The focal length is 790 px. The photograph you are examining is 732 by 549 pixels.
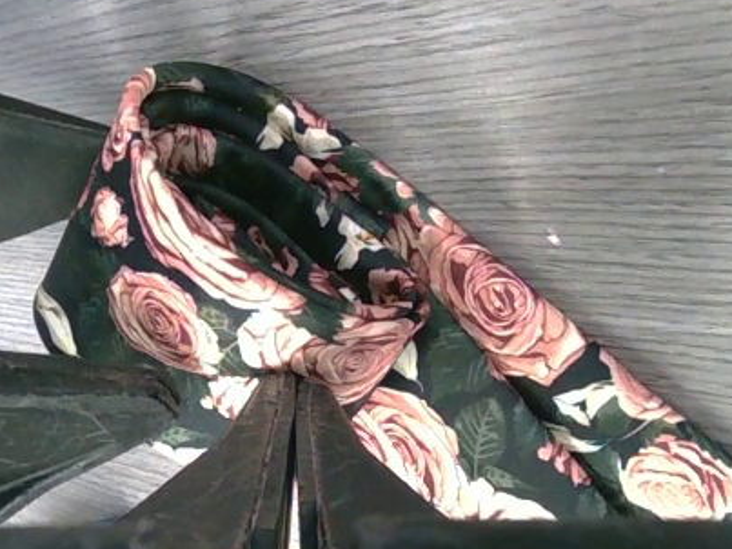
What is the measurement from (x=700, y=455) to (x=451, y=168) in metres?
0.067

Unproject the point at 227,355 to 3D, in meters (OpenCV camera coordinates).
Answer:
(-0.024, 0.014, 0.135)

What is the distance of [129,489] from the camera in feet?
0.831

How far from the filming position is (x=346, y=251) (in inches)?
6.04

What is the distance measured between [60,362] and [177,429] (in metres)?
0.030

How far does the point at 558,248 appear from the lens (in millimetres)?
145

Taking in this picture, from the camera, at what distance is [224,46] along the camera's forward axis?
169 mm

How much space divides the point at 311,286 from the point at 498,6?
2.27 inches

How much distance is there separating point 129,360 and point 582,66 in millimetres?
94

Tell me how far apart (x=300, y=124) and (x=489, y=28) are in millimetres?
42

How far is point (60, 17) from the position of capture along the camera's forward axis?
7.56 inches

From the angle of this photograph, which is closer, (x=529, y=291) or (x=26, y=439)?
(x=26, y=439)

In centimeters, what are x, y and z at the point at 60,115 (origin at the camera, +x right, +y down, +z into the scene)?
(-6.6, -3.4, 16.6)

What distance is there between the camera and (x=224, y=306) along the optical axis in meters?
0.131

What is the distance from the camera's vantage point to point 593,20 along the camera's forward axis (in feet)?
0.424

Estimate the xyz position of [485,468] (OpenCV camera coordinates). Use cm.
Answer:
(2.4, 3.9, 15.8)

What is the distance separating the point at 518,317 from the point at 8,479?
96 millimetres

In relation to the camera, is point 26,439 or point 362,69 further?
point 362,69

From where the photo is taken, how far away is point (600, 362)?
0.144 m

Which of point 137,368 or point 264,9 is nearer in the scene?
point 137,368

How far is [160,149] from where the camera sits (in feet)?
0.484
